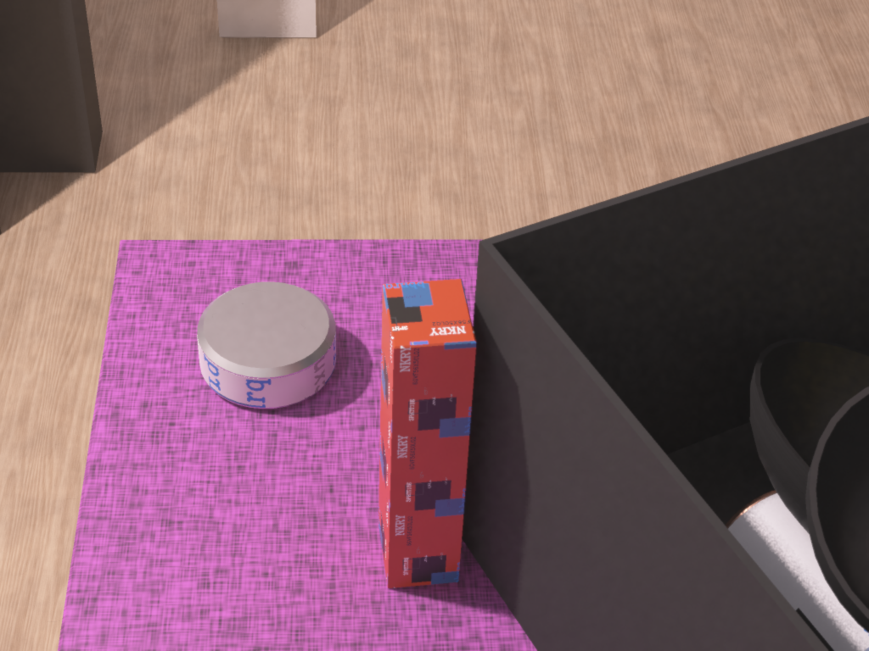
The distance from the camera to the box at [424, 429] is 0.792 m.
The surface at [24, 342] and the surface at [239, 470] are 1.174 m apart.
The distance separating the box at [424, 429] and the can at [266, 345] is roughly 0.201 m.
The distance from the camera to the can at [266, 345] is 0.964 m.
Measured point to point, the surface at [478, 541] and the surface at [791, 1] are 2.011 m apart.
Relative to the camera, the surface at [24, 342] sits at a depth of 2.036 m.
Between the surface at [549, 486] and the surface at [791, 1], the lens is nearest to the surface at [549, 486].
